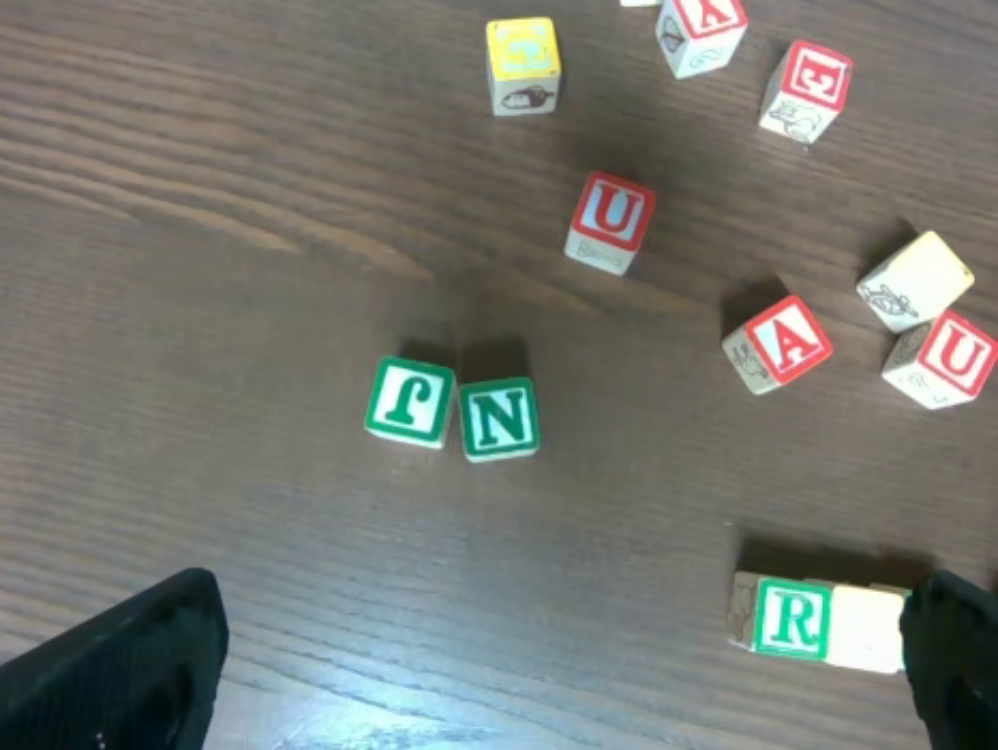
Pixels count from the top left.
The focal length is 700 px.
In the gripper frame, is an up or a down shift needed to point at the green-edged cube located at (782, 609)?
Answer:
Down.
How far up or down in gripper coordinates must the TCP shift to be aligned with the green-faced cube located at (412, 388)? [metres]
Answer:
Down 0.056 metres.
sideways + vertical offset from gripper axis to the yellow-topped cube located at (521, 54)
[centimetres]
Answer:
Left 1.5 centimetres, up 6.0 centimetres.
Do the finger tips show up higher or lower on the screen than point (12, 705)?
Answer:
Higher.
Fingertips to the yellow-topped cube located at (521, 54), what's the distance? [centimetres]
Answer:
27.2 centimetres.
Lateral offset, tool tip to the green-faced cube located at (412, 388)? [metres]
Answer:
Left 0.056 metres.
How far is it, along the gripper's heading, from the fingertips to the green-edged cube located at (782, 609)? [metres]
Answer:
0.129 metres.
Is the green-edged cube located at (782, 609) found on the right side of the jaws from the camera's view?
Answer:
Yes.
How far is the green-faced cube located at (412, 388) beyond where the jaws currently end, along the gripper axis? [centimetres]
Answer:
17.0 centimetres.
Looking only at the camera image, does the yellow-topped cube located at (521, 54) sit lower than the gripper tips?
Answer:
No.
